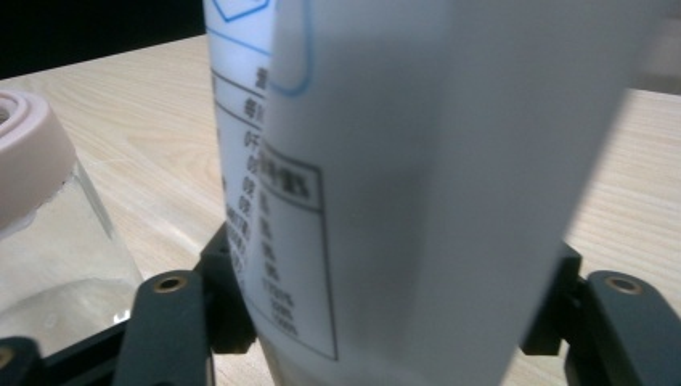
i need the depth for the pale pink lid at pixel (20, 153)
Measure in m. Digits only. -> 0.082
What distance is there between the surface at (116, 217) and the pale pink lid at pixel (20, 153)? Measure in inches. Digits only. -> 5.7
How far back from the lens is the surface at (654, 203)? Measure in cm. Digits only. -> 20.5
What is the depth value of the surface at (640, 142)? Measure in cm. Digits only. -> 26.6
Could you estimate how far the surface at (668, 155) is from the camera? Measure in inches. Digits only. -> 9.8
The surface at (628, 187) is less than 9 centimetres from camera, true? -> no
